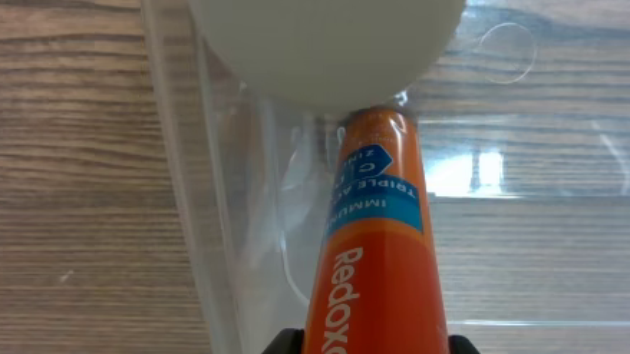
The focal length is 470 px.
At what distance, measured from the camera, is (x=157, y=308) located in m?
0.221

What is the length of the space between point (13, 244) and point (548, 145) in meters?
0.224

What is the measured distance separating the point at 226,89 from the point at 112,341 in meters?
0.141

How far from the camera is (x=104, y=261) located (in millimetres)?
212

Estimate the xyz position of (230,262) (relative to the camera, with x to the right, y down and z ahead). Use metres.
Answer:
(-0.036, 0.037, 0.205)

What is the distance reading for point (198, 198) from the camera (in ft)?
0.633

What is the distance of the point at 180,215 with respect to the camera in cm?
19.7

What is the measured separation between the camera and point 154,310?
0.726 feet

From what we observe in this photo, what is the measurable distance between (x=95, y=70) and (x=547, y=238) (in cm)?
18.4

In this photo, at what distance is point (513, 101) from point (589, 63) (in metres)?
0.028

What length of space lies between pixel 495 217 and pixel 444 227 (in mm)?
21

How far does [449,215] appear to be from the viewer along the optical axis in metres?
0.183

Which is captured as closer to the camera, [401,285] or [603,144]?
[401,285]

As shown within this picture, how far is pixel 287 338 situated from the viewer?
87 mm

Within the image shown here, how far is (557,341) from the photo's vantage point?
20.5cm

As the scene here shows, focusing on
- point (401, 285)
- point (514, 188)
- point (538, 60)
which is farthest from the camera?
point (514, 188)

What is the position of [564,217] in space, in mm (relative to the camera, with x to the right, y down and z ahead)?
(101, 16, 177)

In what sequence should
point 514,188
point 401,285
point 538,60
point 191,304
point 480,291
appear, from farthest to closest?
point 191,304 > point 480,291 > point 514,188 > point 538,60 > point 401,285

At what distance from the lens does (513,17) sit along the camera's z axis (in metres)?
0.149

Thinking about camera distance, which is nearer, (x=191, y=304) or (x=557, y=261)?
(x=557, y=261)

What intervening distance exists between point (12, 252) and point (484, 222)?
20.1cm

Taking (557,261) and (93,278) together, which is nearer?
(557,261)

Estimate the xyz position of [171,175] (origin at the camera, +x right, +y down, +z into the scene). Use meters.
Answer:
(-0.055, 0.000, 0.190)
